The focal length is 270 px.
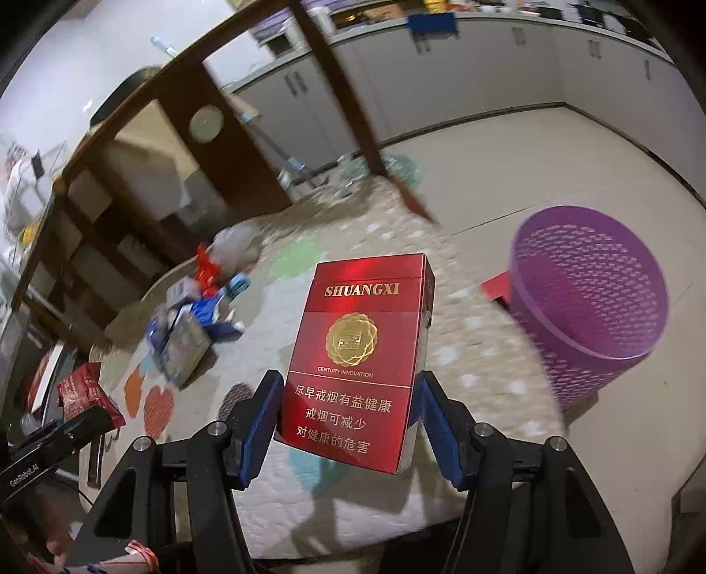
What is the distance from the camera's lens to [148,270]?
0.396 m

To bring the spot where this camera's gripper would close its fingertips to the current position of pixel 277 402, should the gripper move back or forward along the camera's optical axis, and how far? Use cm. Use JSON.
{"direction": "back", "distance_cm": 2.9}

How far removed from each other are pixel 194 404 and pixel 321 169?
5.069 ft

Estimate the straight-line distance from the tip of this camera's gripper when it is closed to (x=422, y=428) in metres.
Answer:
0.079

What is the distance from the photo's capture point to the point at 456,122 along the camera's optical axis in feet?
4.339

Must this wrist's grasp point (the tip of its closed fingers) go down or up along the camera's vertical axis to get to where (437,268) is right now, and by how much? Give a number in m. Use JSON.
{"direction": "up", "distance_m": 0.071}

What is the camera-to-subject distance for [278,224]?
40.2cm

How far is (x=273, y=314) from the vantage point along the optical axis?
1.007ft

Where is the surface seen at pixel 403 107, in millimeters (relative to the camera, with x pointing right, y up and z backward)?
(322, 1141, -1238)

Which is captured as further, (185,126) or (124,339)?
(124,339)

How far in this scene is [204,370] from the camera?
0.300 metres

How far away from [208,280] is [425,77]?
158.2cm

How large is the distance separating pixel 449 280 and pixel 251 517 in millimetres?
282

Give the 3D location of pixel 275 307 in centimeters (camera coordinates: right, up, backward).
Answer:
(-8.6, -0.3, -31.2)

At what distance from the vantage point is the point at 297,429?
10.1 cm

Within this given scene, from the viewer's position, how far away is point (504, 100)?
1177 mm

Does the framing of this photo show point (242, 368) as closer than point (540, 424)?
No

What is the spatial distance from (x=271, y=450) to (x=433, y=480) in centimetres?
13.6

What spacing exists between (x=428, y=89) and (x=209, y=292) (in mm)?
1605

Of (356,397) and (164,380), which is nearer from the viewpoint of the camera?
(356,397)

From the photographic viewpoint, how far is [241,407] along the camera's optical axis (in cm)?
8.4

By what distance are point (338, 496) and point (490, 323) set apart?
0.175m

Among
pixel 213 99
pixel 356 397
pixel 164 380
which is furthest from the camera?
pixel 164 380

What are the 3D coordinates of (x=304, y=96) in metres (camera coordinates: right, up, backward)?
(-0.234, 1.112, -1.121)

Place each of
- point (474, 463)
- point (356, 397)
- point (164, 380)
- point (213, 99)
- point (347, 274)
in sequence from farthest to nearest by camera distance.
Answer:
point (164, 380) → point (213, 99) → point (347, 274) → point (356, 397) → point (474, 463)

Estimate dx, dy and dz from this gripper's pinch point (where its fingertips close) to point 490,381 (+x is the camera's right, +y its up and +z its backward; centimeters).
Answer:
(9.8, -1.7, -3.5)

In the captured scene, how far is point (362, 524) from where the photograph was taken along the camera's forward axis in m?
0.149
